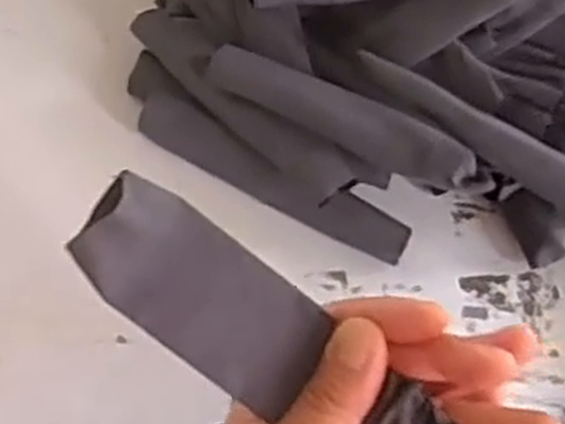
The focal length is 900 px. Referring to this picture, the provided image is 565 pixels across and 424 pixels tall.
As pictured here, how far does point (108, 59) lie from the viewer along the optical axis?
621mm

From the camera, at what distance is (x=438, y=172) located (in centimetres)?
54.2

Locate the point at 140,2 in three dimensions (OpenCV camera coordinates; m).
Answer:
(-0.102, -0.152, 0.640)

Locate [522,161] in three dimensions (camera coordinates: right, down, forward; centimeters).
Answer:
(14.0, -3.2, 56.7)

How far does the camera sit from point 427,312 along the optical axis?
326mm

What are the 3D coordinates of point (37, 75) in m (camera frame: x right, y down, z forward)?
(-0.167, -0.093, 0.598)

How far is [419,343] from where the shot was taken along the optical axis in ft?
1.076

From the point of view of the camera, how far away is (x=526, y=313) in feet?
1.965

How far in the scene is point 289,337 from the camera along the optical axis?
13.09 inches

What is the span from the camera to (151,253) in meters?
0.314

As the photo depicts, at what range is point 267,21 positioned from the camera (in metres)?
0.600

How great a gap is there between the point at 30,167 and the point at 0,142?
2.8 cm

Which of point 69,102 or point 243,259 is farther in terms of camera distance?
point 69,102

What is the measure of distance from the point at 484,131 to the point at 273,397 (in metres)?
0.285

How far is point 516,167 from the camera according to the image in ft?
1.871

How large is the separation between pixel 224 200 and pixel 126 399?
14.7 cm

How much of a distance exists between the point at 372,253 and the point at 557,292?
0.119 meters

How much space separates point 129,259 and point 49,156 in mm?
284

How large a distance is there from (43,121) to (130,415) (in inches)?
7.74
